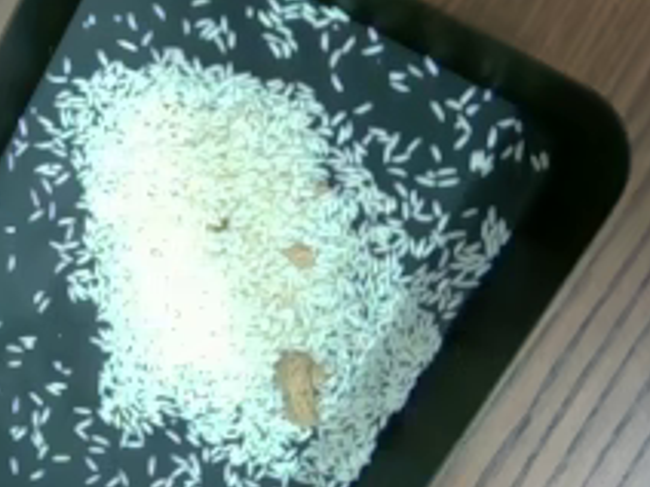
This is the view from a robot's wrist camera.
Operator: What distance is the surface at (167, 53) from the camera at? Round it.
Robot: about 13 in
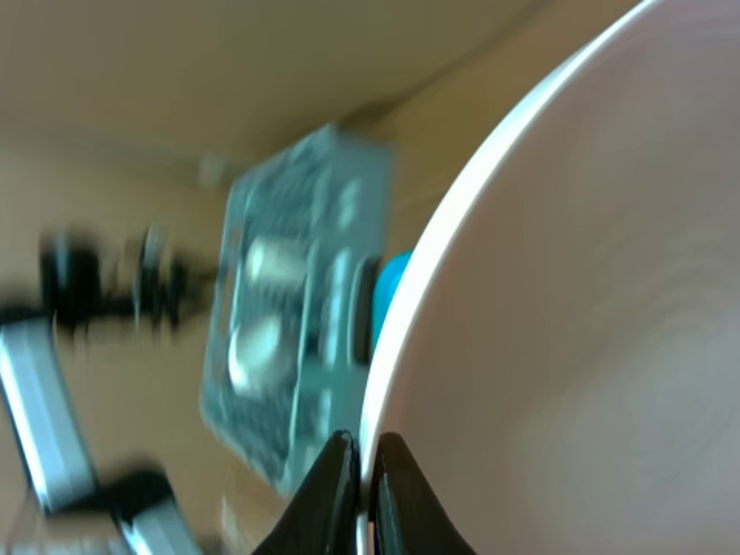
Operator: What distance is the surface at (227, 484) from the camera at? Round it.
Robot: about 46 in
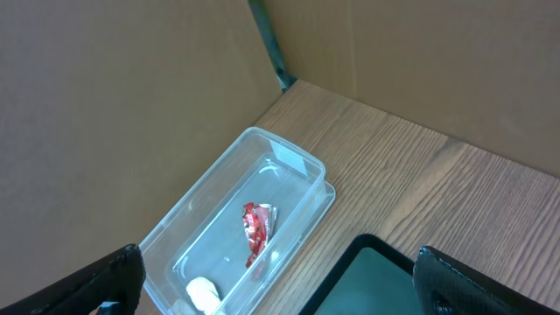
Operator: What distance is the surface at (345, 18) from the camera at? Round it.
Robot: about 19 in
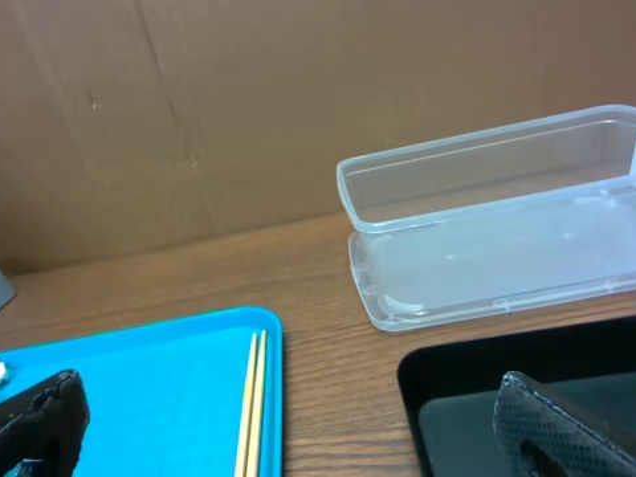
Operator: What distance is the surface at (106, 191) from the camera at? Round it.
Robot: about 24 in
